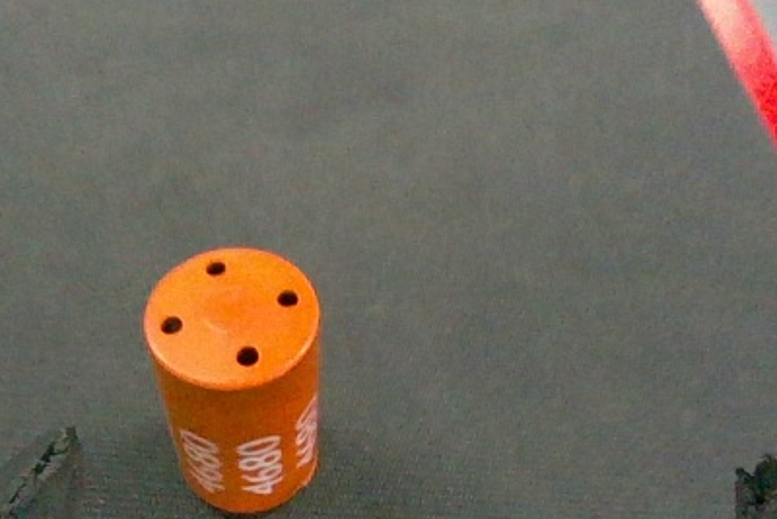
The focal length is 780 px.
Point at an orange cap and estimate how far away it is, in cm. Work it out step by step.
Location: (232, 317)
Edges: (158, 380), (317, 380)
Apparent size = 317 - 158 = 159 px
True size ~ 4.0 cm
Distance = focal length * true size / apparent size = 780 * 4.0 / 159 = 19.6 cm
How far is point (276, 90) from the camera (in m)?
0.393
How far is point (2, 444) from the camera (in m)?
0.254
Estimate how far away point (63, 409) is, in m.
0.262
